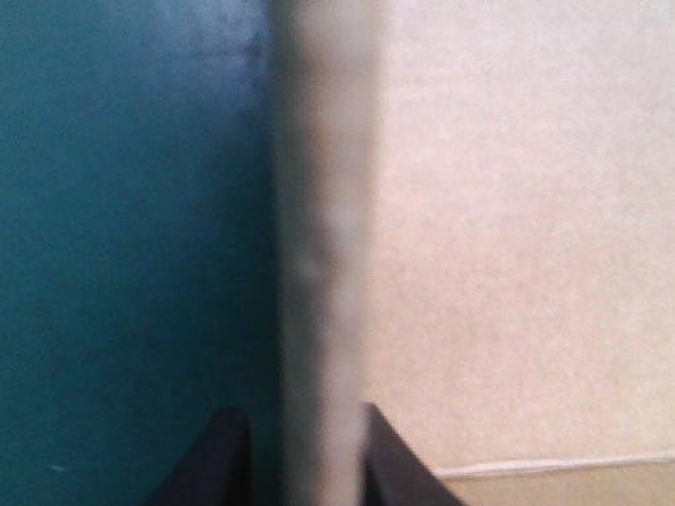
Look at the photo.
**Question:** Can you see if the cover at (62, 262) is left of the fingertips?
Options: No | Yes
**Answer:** Yes

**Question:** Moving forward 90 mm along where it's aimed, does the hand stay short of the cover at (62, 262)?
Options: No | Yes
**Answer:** No

